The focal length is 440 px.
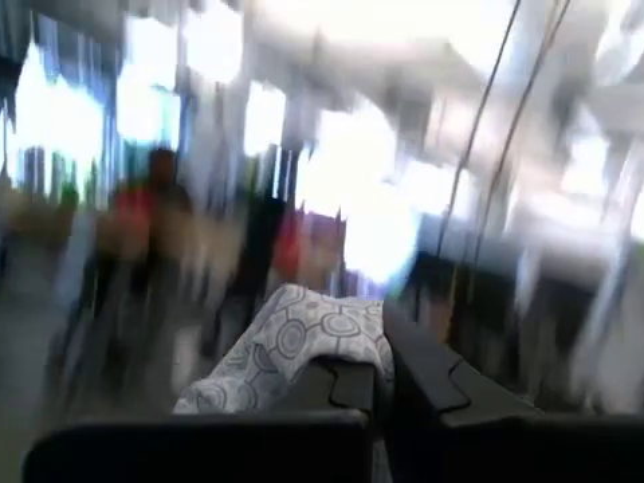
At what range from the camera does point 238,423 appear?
3.5 centimetres

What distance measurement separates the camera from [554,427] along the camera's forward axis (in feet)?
0.113

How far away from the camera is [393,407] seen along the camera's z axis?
0.079 m

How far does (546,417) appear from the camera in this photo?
35mm

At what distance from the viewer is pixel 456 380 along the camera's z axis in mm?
65

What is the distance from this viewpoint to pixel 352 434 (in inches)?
1.38

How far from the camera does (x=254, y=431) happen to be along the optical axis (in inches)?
1.39

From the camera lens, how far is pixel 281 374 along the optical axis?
0.283 feet

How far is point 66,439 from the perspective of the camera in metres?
0.036
